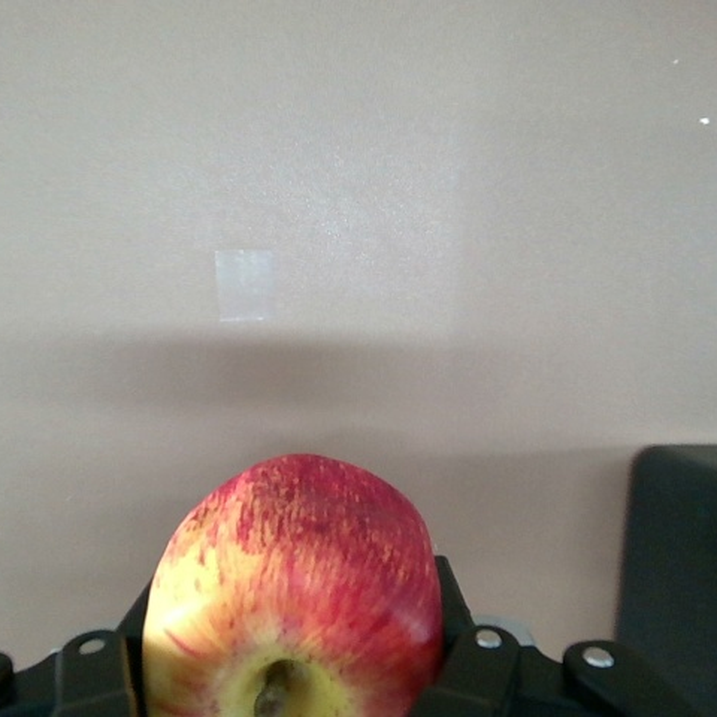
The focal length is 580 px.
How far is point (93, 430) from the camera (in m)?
0.246
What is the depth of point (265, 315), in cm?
24.6
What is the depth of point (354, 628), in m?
0.105
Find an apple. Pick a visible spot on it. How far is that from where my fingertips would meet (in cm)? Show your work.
Where the fingertips would meet: pixel (307, 583), depth ≈ 16.4 cm
Apple: pixel (295, 605), depth ≈ 10.6 cm
Forward = object depth − fingertip depth = 10.6 − 16.4 = -5.8 cm
Right of the fingertips ≈ 0.1 cm
Down from the fingertips ≈ -1.8 cm
Distance = √(forward² + right² + down²) = √((-5.8)² + 0.1² + (-1.8)²) = 6.1 cm
